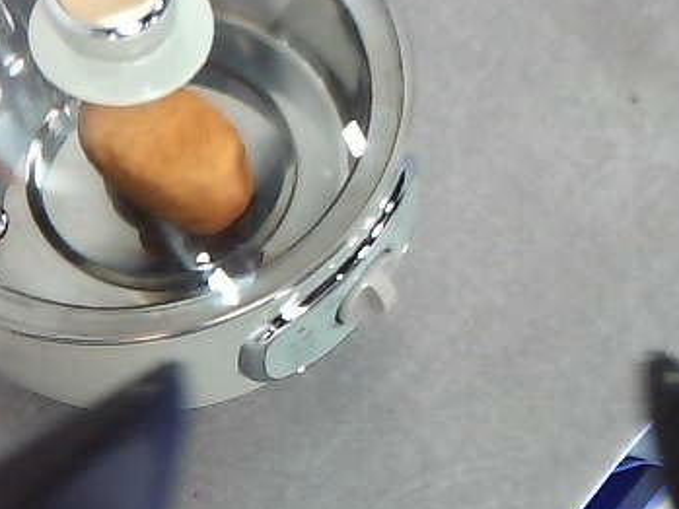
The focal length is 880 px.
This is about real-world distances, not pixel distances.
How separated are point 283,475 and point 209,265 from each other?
11.4 cm

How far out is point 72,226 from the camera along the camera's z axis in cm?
47.5

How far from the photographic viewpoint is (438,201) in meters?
0.52

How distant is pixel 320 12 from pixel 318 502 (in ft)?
0.81

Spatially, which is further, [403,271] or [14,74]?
[403,271]

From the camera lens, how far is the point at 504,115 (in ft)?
1.78

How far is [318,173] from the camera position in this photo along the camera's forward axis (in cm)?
47.0

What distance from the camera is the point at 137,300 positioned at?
17.89 inches

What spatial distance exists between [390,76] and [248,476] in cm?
21.6

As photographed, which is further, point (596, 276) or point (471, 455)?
point (596, 276)

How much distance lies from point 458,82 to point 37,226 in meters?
0.26

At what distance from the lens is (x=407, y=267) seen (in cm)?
50.5

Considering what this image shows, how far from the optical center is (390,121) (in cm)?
38.3

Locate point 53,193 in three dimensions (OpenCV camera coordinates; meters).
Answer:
(-0.149, -0.033, 0.478)

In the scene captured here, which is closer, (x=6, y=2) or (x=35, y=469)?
(x=35, y=469)

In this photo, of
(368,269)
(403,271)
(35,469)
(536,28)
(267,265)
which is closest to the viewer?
(35,469)

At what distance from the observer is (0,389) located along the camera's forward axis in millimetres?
475

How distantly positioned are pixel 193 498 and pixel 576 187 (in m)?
0.28

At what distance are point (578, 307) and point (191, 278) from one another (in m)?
0.22

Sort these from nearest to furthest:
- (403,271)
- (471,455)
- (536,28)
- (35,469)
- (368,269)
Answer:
(35,469), (368,269), (471,455), (403,271), (536,28)

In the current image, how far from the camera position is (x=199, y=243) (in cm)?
46.4

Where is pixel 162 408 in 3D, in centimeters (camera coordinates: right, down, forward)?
(-2.4, 2.1, 12.3)

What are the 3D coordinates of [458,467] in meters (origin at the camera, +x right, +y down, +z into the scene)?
(0.062, 0.111, 0.465)
